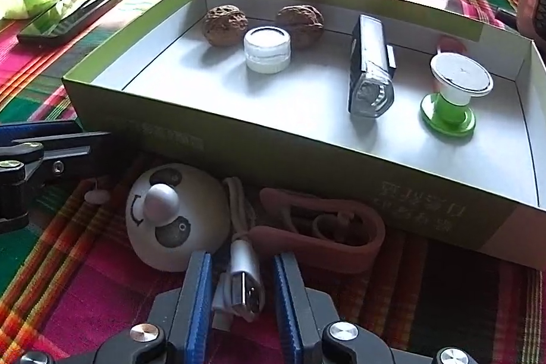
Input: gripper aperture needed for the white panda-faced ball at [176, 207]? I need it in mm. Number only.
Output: 39
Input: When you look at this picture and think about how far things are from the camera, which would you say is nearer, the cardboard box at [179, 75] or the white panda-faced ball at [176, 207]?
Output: white panda-faced ball
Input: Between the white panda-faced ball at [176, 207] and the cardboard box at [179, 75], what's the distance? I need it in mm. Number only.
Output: 112
